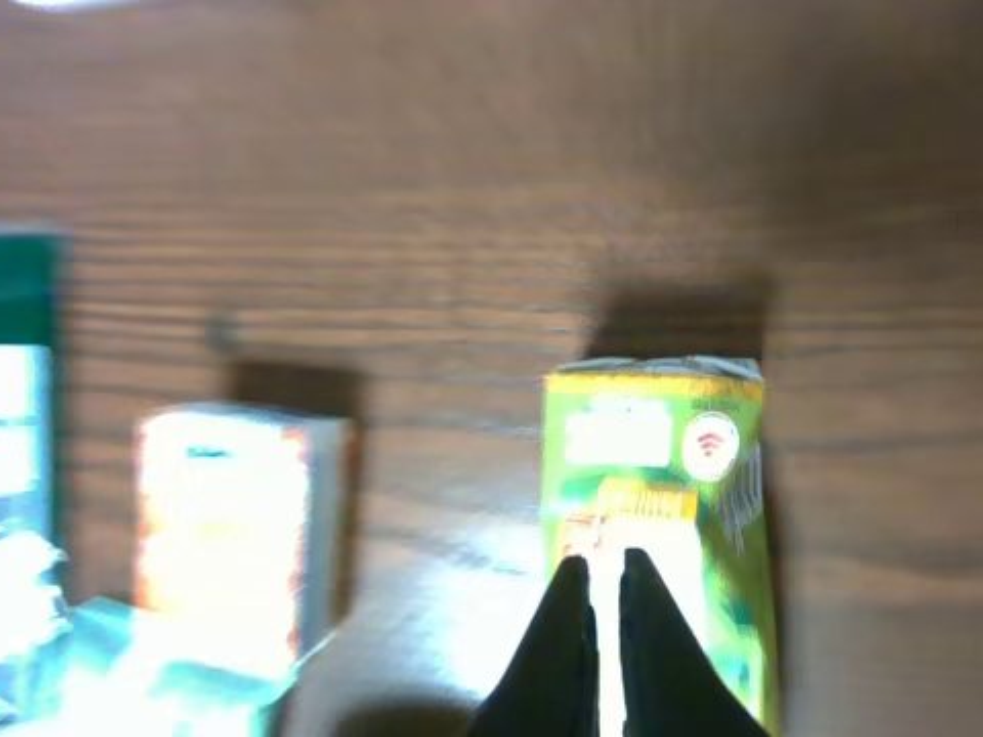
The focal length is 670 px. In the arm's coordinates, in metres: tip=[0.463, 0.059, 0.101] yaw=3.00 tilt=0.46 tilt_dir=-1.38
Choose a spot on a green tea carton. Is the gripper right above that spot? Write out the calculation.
Green tea carton: pixel (650, 420)
Going straight down, the gripper lands at: (635, 516)
Offset right in the picture ≈ 0.003 m
Offset up in the picture ≈ 0.023 m
Picture right, in the arm's axes = (cos(yaw), sin(yaw)) = (cos(3.00), sin(3.00)) = (-0.990, 0.141)
Picture up, in the arm's axes = (-sin(yaw), cos(yaw)) = (-0.141, -0.990)
Move = offset right · picture right + offset up · picture up = 0.003 · (-0.990, 0.141) + 0.023 · (-0.141, -0.990) = (-0.006, -0.022) m
Goal = tip + move = (0.463, 0.059) + (-0.006, -0.022) = (0.457, 0.037) m
Length of the move = √((-0.006)² + (-0.022)²) = 0.023 m
Lined up (within 0.02 m)? 0.023 ≥ 0.02, so no
